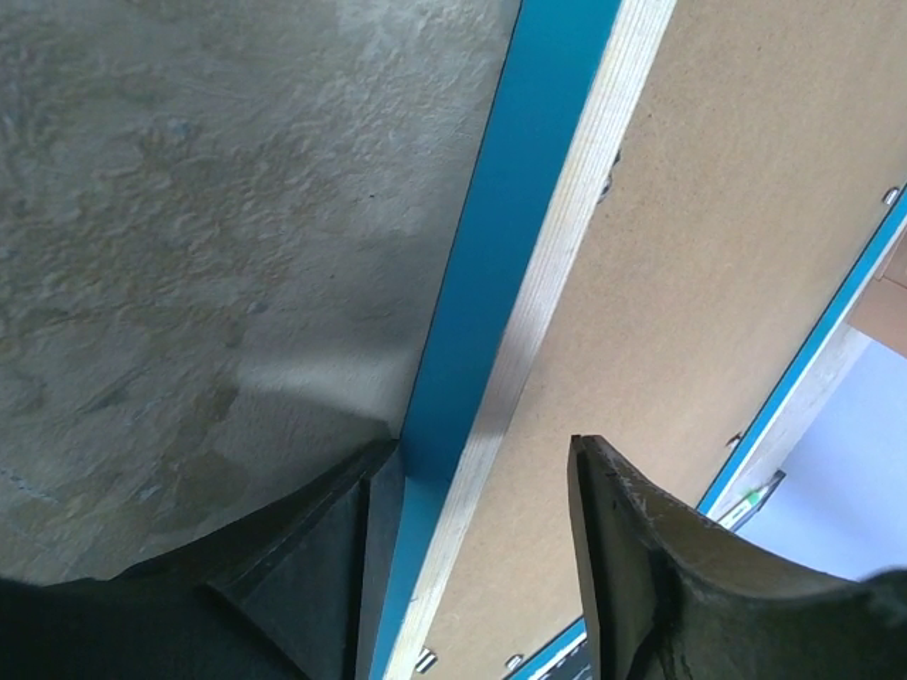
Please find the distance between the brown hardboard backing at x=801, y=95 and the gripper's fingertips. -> Right now, the brown hardboard backing at x=801, y=95 is 150 mm from the gripper tips.
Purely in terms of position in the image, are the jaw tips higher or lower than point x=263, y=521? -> The jaw tips are higher in the image.
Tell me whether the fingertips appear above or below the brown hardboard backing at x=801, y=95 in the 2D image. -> The fingertips appear below the brown hardboard backing at x=801, y=95 in the 2D image.
